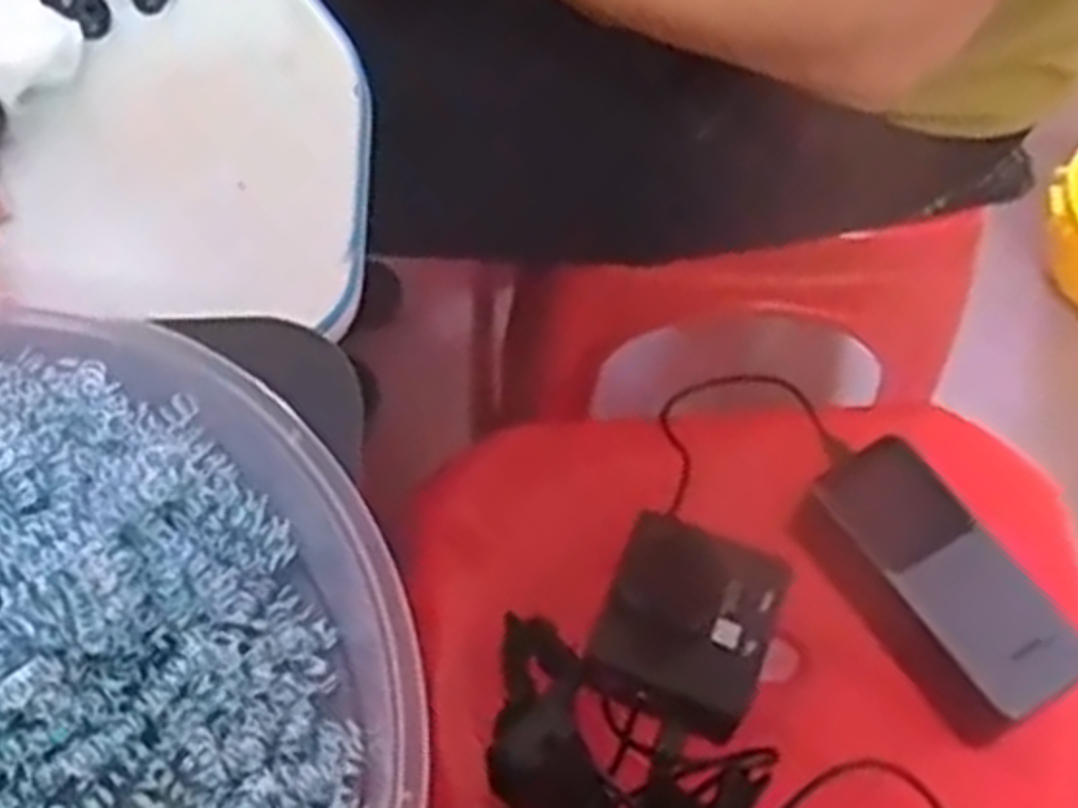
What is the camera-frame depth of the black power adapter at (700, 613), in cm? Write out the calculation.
Edge pixels: (723, 537), (652, 713)
Actual size across the line of sight ≈ 8.4 cm
Size in the image = sqrt((723 - 652)^2 + (713 - 537)^2) = 190 px
Focal length ≈ 1330 px
Depth = focal length * actual size / size in the image = 1330 * 8.4 / 190 = 58.8 cm
